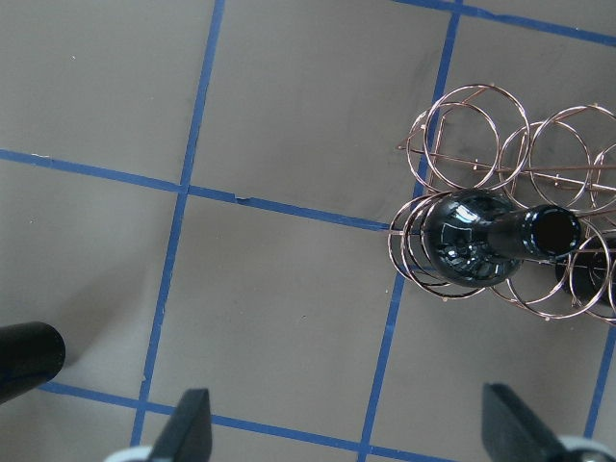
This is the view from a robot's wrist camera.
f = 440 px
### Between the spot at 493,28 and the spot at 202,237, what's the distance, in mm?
Around 376 mm.

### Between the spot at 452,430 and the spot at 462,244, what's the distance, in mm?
Around 284 mm.

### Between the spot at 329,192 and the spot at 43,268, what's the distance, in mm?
Around 316 mm.

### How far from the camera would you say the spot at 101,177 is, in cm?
Around 47 cm.

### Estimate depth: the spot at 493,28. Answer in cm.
Around 46 cm.

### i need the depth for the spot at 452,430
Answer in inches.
Around 19 in.

